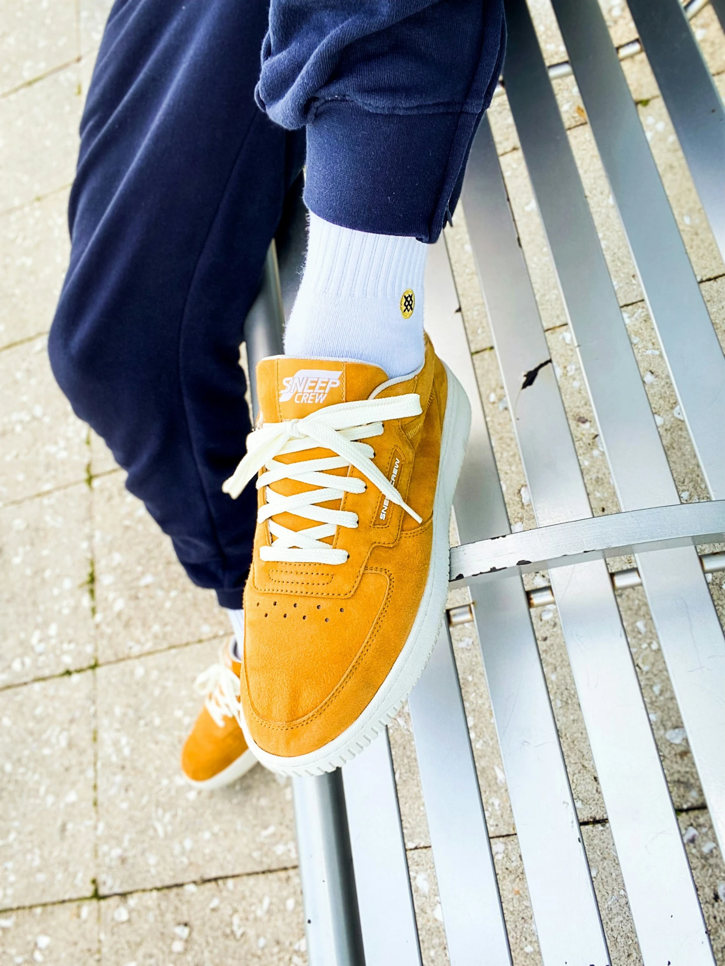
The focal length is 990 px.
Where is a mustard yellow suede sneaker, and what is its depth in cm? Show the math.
Pixel: (344, 549)
Endpoints: (309, 773), (371, 367)
Apparent size = sqrt((371 - 309)**2 + (773 - 367)**2) = 411 px
Real size ~ 26.0 cm
Depth = focal length * real size / apparent size = 990 * 26.0 / 411 = 62.6 cm
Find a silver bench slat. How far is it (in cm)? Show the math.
Pixel: (516, 680)
Endpoints: (435, 245), (574, 958)
Apparent size = sqrt((574 - 435)**2 + (958 - 245)**2) = 726 px
Real size ~ 50.3 cm
Depth = focal length * real size / apparent size = 990 * 50.3 / 726 = 68.6 cm
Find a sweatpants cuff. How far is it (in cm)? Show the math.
Pixel: (386, 169)
Endpoints: (306, 169), (461, 167)
Apparent size = sqrt((461 - 306)**2 + (169 - 167)**2) = 155 px
Real size ~ 9.1 cm
Depth = focal length * real size / apparent size = 990 * 9.1 / 155 = 58.1 cm
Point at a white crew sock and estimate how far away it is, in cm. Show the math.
Pixel: (360, 300)
Endpoints: (315, 215), (388, 377)
Apparent size = sqrt((388 - 315)**2 + (377 - 215)**2) = 178 px
Real size ~ 11.7 cm
Depth = focal length * real size / apparent size = 990 * 11.7 / 178 = 65.1 cm
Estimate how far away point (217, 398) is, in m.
0.746
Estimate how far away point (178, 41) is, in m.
0.721
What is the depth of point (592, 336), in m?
0.757
